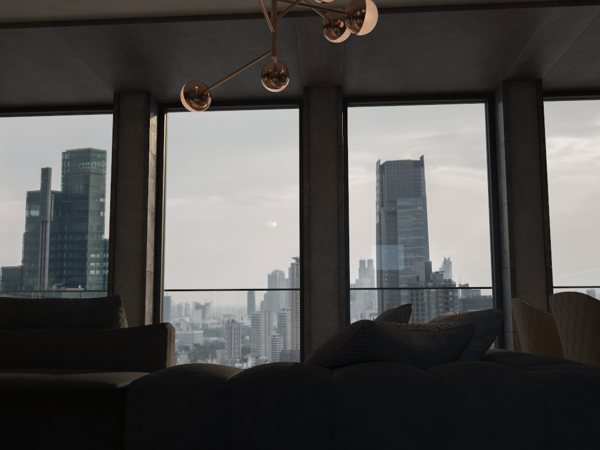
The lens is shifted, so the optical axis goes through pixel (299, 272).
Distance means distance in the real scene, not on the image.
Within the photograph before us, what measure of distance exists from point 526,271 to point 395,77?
2.20 m

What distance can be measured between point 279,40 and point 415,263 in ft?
7.96

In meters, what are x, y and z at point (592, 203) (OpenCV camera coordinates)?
(2.88, -0.68, 5.10)

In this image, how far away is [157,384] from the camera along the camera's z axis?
1.05 m

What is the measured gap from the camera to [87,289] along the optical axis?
5333 mm

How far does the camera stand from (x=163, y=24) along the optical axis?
13.2 feet

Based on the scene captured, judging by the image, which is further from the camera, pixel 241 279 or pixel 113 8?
pixel 241 279

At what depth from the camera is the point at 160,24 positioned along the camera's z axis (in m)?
4.03

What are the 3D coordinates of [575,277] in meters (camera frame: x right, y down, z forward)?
(2.68, 0.05, 5.05)

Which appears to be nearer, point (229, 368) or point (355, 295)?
point (229, 368)

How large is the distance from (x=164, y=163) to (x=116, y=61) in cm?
112

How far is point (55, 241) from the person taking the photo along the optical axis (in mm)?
5404

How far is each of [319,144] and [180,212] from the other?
5.20ft

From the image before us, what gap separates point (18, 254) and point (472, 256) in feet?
15.3

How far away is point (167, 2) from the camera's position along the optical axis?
383 cm

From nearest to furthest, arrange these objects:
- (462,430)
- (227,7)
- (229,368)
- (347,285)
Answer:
(462,430)
(229,368)
(227,7)
(347,285)

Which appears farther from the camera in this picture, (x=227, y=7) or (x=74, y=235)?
(x=74, y=235)

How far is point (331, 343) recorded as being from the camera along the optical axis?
1.25 metres

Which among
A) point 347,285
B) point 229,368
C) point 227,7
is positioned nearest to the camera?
point 229,368

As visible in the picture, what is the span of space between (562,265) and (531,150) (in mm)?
1154

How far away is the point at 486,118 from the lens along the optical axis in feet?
17.2

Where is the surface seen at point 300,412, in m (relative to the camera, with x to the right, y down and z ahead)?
(0.00, 0.27, 1.01)

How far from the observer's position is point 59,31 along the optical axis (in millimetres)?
4120
